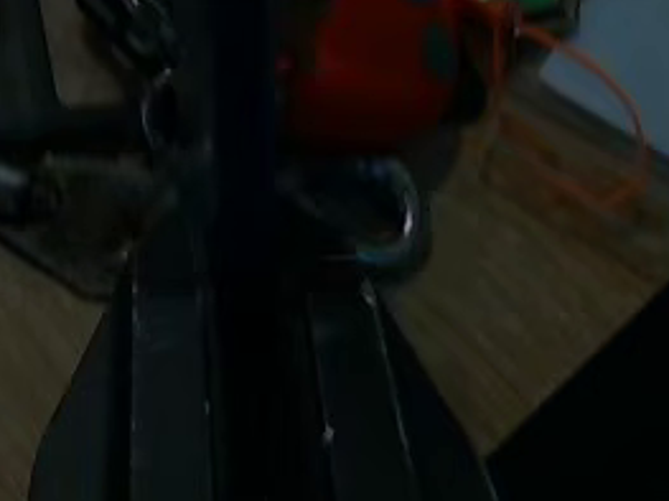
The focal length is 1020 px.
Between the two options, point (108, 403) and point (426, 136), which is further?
point (426, 136)

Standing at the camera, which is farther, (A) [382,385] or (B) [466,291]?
(B) [466,291]

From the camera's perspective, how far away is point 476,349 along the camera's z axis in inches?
7.68

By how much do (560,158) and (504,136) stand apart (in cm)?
1.2

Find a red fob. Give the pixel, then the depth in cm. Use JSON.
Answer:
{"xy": [382, 39], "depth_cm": 19.3}

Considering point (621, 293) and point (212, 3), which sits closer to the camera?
point (212, 3)

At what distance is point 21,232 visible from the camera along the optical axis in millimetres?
183

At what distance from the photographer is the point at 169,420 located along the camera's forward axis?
7.7cm

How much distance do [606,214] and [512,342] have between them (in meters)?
0.040

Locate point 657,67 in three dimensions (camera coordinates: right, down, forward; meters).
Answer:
(0.072, -0.042, 0.243)

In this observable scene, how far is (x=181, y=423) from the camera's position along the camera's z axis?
0.077 metres

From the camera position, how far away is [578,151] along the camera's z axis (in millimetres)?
226

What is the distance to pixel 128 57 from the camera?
0.651 feet

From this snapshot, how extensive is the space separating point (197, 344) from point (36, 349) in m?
0.099

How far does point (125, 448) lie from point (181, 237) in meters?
0.027

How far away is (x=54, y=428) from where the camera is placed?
78 millimetres

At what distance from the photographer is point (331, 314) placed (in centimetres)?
8.6

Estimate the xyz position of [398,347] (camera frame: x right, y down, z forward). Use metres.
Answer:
(0.005, 0.008, 0.085)
